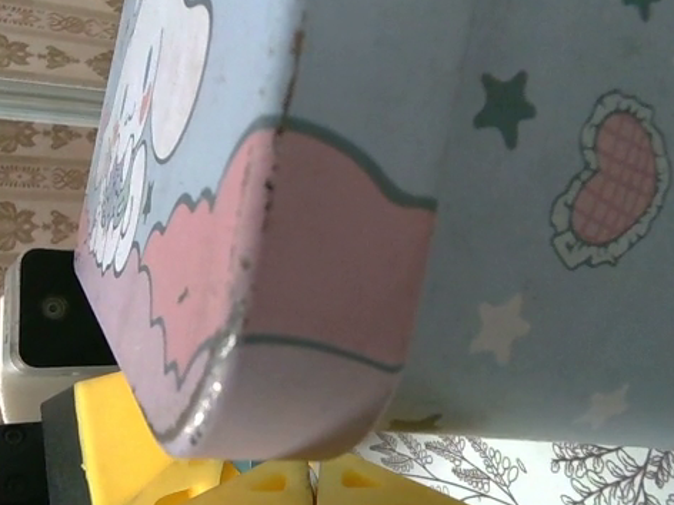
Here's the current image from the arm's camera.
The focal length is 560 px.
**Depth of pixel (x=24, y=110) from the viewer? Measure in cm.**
Roughly 74.9 cm

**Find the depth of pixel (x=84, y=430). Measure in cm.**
Roughly 11.4 cm

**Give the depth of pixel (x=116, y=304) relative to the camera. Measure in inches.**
Roughly 3.7 in

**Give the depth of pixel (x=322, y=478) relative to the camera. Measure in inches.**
Roughly 3.1 in

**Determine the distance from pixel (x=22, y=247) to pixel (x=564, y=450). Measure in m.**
Roughly 0.750 m

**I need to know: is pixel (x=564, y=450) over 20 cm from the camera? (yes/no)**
No

